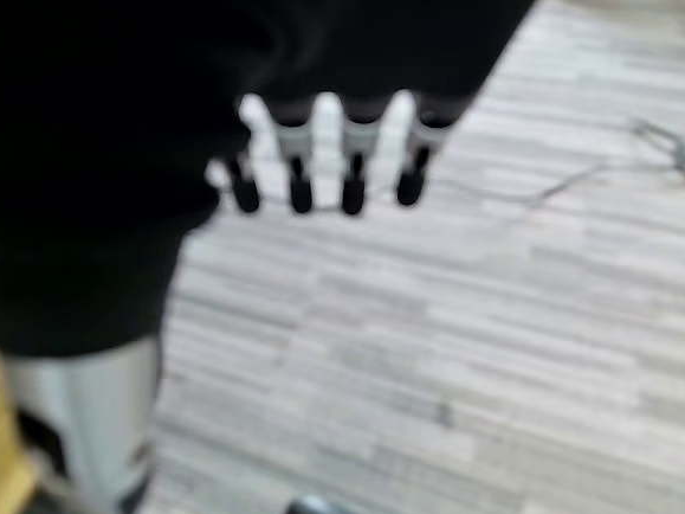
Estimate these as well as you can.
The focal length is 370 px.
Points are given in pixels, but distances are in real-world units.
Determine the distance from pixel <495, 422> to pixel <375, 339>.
My estimate is 22.2 centimetres.

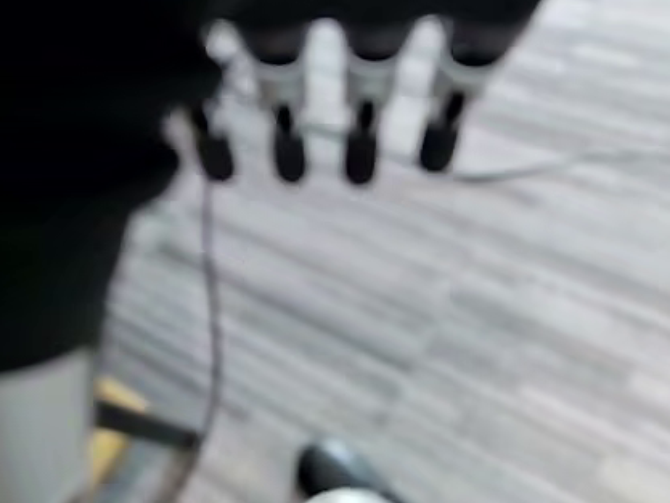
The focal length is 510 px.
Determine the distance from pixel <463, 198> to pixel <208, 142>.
My estimate is 63.0 centimetres.

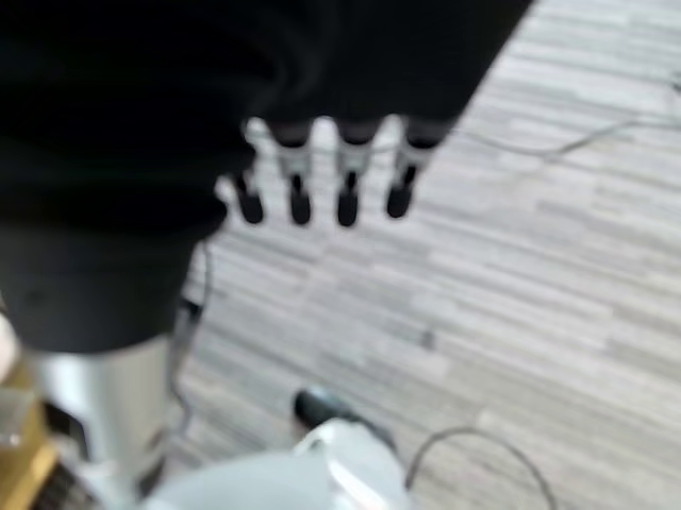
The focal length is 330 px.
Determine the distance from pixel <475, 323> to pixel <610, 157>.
My estimate is 50.5 centimetres.

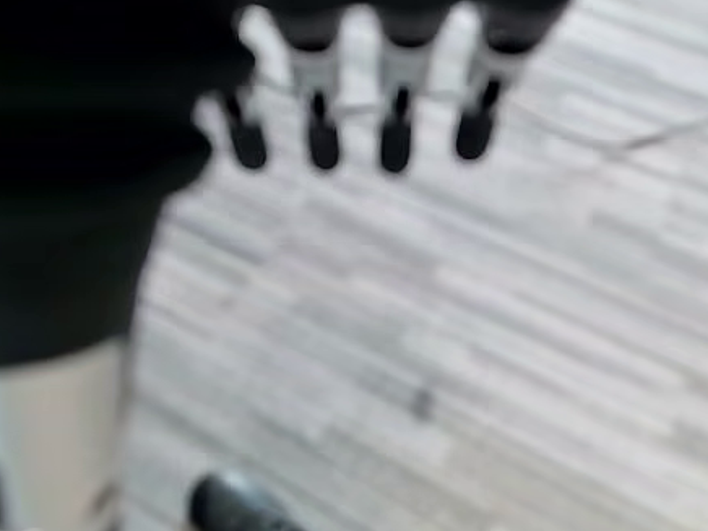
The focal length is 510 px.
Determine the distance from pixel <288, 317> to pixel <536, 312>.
My estimate is 33.3 centimetres.

